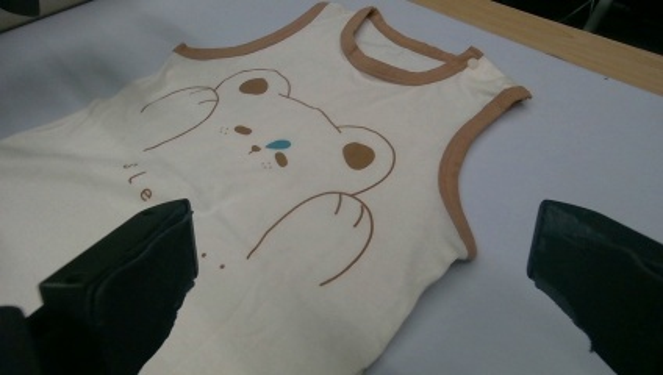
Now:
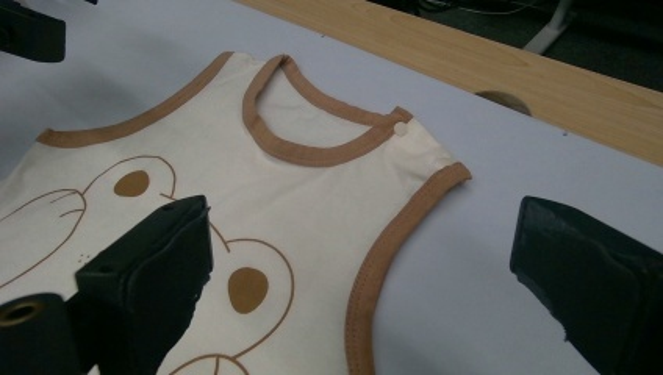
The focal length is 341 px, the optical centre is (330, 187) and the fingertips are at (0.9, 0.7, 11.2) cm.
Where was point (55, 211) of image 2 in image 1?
[195, 100]
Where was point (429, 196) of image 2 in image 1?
[498, 106]
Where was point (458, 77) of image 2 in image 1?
[514, 40]
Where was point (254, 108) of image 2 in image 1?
[352, 41]
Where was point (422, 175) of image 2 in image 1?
[492, 92]
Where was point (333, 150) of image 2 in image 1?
[418, 74]
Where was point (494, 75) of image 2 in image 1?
[544, 42]
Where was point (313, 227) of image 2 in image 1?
[406, 122]
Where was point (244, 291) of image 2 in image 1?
[356, 156]
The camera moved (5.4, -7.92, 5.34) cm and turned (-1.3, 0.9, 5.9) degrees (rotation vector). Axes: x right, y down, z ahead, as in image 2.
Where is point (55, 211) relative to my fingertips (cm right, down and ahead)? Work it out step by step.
Match in image 1: (195, 100)
Lens distortion: small
Without the rotation = (195, 100) rotated by (1.3, -0.9, -5.9) degrees = (179, 106)
Disparity in x = 179 − 55 = 124 px
Pixels from centre = 179 − 330 = -151 px
Depth = (focal length × move right − pixels from centre × move ahead) / disparity = (341 × 5.4 − (-151) × 5.34) / 124 = (1841.4 − (-806.34)) / 124 = 2647.74 / 124 = 21.4 cm
Right of the camera ≈ -17.5 cm
Down from the camera ≈ 1.6 cm
Offset = (right, down, depth) − fingertips = (-17.5, 1.6, 21.4) − (0.9, 0.7, 11.2) = (-18.4, 0.9, 10.2) cm
Would the fingertips close on that exact spot? no
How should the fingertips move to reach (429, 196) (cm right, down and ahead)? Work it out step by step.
Match in image 1: (498, 106)
Lens distortion: small
Without the rotation = (498, 106) rotated by (1.3, -0.9, -5.9) degrees = (483, 82)
Disparity in y = 82 − 196 = -114 px
Pixels from centre = 82 − 187 = -105 px
Depth = (focal length × move down − pixels from centre × move ahead) / disparity = (341 × (-7.92) − (-105) × 5.34) / (-114) = (-2700.72 − (-560.7)) / (-114) = -2140.02 / (-114) = 18.8 cm
Right of the camera = (x − centre x) × depth / focal length = (429 − 330) × 18.8 / 341 = 5.5 cm
Down from the camera = (y − centre y) × depth / focal length = (196 − 187) × 18.8 / 341 = 0.5 cm
Offset = (right, down, depth) − fingertips = (5.5, 0.5, 18.8) − (0.9, 0.7, 11.2) = (4.6, -0.2, 7.6) cm
Would the fingertips close on that exact spot? no
